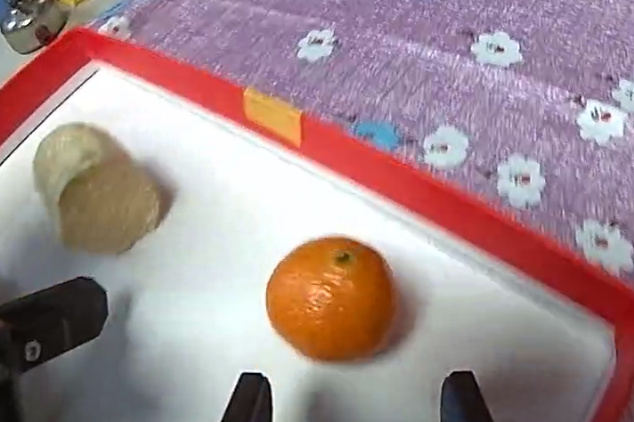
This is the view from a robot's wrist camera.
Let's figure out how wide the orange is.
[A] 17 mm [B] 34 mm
B

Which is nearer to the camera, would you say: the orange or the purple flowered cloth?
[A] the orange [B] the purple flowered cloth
A

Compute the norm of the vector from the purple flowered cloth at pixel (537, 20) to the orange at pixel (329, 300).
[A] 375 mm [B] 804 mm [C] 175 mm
C

